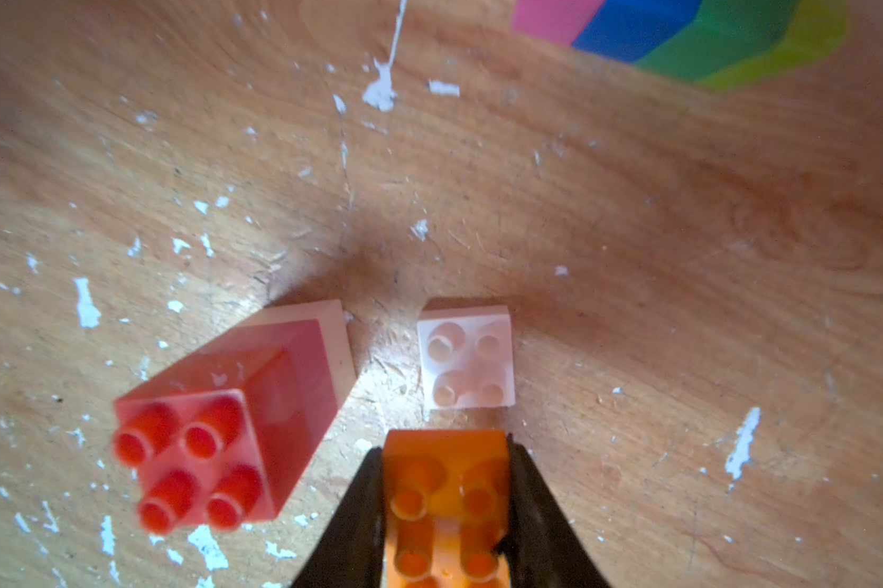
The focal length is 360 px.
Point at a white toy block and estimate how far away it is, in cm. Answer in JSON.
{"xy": [466, 362], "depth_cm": 12.7}
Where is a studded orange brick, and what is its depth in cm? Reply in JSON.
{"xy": [447, 507], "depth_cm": 8.6}
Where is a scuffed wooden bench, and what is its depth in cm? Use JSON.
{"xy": [664, 283], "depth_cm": 12.2}
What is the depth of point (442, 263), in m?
0.127
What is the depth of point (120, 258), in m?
0.136
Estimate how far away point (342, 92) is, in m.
0.119
